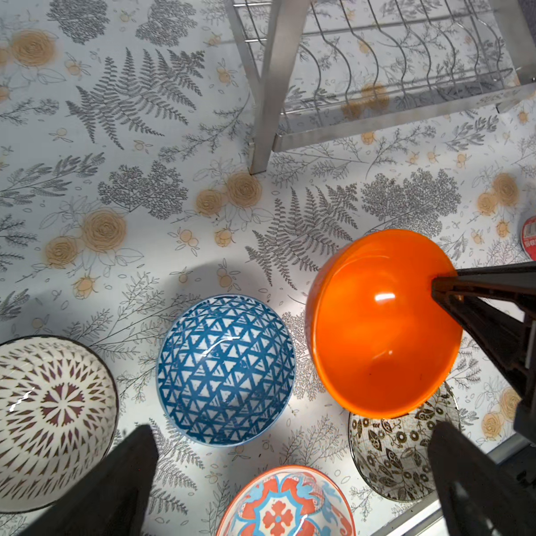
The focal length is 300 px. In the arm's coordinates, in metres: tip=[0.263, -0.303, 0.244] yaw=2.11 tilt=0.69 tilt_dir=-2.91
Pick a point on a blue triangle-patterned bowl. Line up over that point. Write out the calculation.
Blue triangle-patterned bowl: pixel (227, 354)
Going straight down, the gripper lands at: (237, 361)
Offset right in the picture: about -0.010 m
Offset up in the picture: about 0.007 m
Picture right, in the arm's axes = (cos(yaw), sin(yaw)) = (cos(2.11), sin(2.11)) = (-0.513, 0.858)
Picture up, in the arm's axes = (-sin(yaw), cos(yaw)) = (-0.858, -0.513)
Move = offset right * picture right + offset up * picture up = -0.010 * (-0.513, 0.858) + 0.007 * (-0.858, -0.513) = (-0.001, -0.012) m
Target = tip + move = (0.263, -0.303) + (-0.001, -0.012) = (0.262, -0.315) m
Length of the move = sqrt((-0.001)^2 + (-0.012)^2) = 0.012 m
Already lined up (within 0.02 m)? 0.012 < 0.02, so yes
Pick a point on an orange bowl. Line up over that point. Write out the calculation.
Orange bowl: pixel (382, 337)
Going straight down, the gripper lands at: (237, 361)
Offset right in the picture: about 0.096 m
Offset up in the picture: about 0.024 m
Picture right, in the arm's axes = (cos(yaw), sin(yaw)) = (cos(2.11), sin(2.11)) = (-0.513, 0.858)
Picture up, in the arm's axes = (-sin(yaw), cos(yaw)) = (-0.858, -0.513)
Move = offset right * picture right + offset up * picture up = 0.096 * (-0.513, 0.858) + 0.024 * (-0.858, -0.513) = (-0.070, 0.070) m
Target = tip + move = (0.263, -0.303) + (-0.070, 0.070) = (0.193, -0.233) m
Length of the move = sqrt((-0.070)^2 + 0.070^2) = 0.099 m
Already lined up (within 0.02 m)? 0.099 >= 0.02, so no
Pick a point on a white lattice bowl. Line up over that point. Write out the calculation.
White lattice bowl: pixel (24, 425)
Going straight down, the gripper lands at: (237, 361)
Offset right in the picture: about -0.175 m
Offset up in the picture: about -0.042 m
Picture right, in the arm's axes = (cos(yaw), sin(yaw)) = (cos(2.11), sin(2.11)) = (-0.513, 0.858)
Picture up, in the arm's axes = (-sin(yaw), cos(yaw)) = (-0.858, -0.513)
Move = offset right * picture right + offset up * picture up = -0.175 * (-0.513, 0.858) + (-0.042) * (-0.858, -0.513) = (0.126, -0.129) m
Target = tip + move = (0.263, -0.303) + (0.126, -0.129) = (0.389, -0.432) m
Length of the move = sqrt(0.126^2 + (-0.129)^2) = 0.180 m
Already lined up (within 0.02 m)? 0.180 >= 0.02, so no
